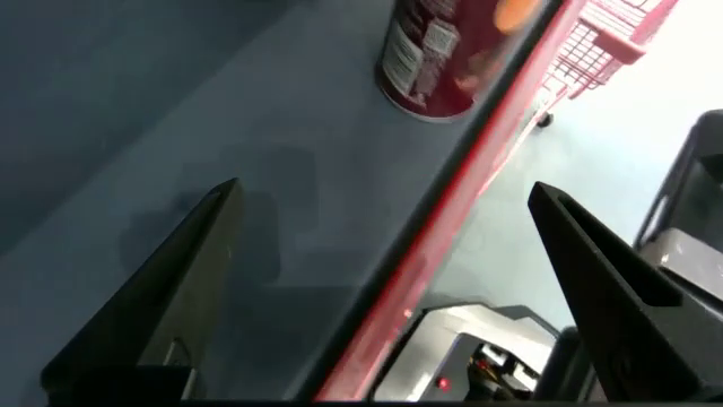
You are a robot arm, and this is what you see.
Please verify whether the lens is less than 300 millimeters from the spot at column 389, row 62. Yes
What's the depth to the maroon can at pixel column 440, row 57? 172 millimeters from the camera.
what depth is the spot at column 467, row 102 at 202 millimeters.
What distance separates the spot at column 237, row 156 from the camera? Roughly 188 millimeters from the viewpoint.
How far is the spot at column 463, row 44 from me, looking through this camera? 165 millimeters, roughly.
